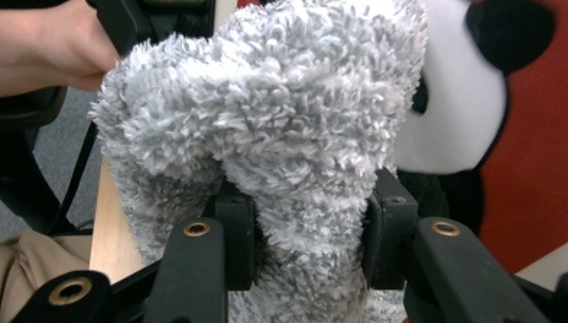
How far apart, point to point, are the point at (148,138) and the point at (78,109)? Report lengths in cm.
Roughly 142.4 cm

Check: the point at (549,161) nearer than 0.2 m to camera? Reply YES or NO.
YES

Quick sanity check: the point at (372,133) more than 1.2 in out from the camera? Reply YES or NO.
YES

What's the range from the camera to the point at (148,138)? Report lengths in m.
Roughly 0.070 m

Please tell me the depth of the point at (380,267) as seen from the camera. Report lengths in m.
Roughly 0.076 m

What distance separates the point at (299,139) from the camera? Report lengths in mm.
Roughly 67 mm

